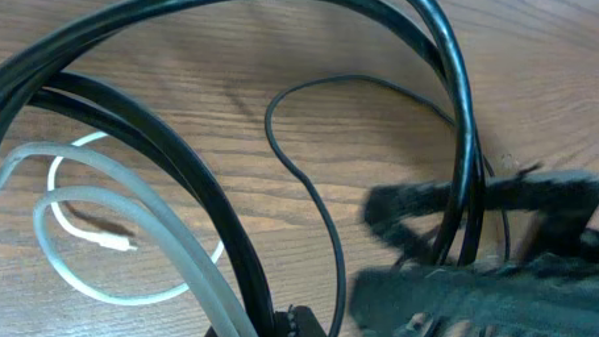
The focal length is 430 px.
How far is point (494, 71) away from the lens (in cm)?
49.8

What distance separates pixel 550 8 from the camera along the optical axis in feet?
1.895

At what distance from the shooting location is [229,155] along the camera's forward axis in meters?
0.324

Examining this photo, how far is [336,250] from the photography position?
1.172ft

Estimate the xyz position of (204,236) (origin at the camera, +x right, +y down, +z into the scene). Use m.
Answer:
(-0.069, 0.049, 0.304)

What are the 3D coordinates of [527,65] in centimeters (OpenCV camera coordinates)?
(27.0, -12.3, 53.2)

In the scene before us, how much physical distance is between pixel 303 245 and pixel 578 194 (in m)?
0.220

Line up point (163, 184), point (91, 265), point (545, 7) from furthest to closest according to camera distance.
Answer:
point (545, 7) > point (163, 184) > point (91, 265)

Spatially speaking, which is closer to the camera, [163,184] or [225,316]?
[225,316]

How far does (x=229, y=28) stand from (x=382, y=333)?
28.9cm

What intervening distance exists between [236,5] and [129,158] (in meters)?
0.153

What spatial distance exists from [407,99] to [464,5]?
0.498ft

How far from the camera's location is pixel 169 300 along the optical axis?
285 mm

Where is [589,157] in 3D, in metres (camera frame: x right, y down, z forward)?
(0.364, -0.014, 0.565)

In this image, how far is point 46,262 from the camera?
252 millimetres

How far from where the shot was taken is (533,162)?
0.508 meters

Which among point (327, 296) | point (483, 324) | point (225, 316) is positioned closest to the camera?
point (225, 316)

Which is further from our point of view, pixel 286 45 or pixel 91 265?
pixel 286 45

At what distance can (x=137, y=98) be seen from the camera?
0.296 metres

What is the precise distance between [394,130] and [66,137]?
27.9 cm

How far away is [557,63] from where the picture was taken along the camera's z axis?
0.564 m

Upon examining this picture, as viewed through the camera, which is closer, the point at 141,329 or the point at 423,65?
the point at 141,329

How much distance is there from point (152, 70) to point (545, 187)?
25.6cm
